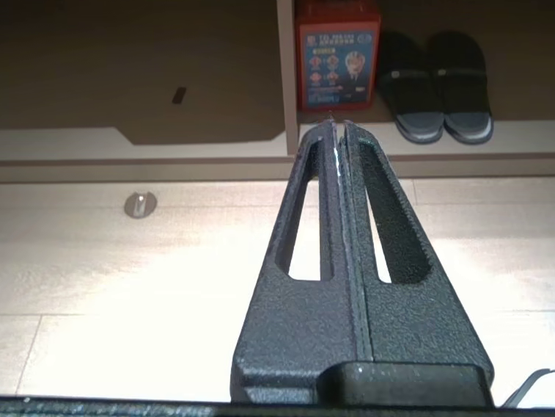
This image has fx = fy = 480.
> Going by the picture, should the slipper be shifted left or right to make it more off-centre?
Right
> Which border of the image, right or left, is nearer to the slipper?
Right
